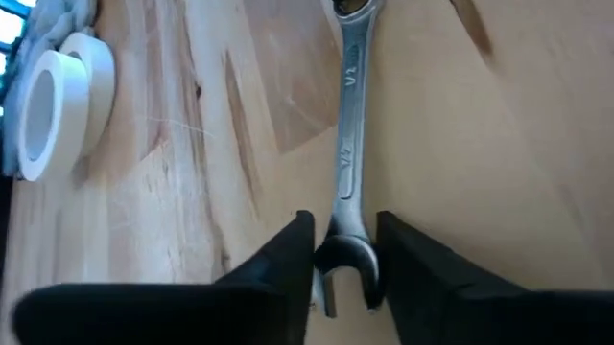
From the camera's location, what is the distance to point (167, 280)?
0.582ft

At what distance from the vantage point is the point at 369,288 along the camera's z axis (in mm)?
90

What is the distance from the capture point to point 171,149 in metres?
0.192

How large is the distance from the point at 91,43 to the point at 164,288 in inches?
11.34

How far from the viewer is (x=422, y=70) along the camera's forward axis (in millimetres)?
104

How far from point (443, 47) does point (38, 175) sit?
12.19 inches

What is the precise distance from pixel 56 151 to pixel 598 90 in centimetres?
32.4

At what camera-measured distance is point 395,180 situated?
0.105 meters

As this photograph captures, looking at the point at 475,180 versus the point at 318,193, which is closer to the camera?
the point at 475,180

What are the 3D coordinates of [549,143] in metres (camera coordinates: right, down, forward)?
(0.063, -0.009, 0.081)

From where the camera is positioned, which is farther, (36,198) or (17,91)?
(17,91)

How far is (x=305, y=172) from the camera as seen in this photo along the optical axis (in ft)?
0.419

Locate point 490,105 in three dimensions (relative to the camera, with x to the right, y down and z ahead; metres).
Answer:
(0.053, -0.021, 0.091)

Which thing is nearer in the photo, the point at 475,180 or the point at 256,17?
the point at 475,180

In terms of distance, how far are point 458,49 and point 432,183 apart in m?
0.043

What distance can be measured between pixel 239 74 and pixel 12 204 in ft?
1.567

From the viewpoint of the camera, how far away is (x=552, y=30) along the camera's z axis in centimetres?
8.4

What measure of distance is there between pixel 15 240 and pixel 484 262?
532 millimetres

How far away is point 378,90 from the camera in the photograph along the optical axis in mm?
111

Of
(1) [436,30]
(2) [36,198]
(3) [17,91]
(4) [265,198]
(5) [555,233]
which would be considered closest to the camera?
(5) [555,233]

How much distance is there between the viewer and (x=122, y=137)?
23.8 cm

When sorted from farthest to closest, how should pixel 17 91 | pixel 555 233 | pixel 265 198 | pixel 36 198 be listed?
1. pixel 17 91
2. pixel 36 198
3. pixel 265 198
4. pixel 555 233

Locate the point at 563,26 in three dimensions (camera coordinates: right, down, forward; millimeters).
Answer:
(68, -40, 82)
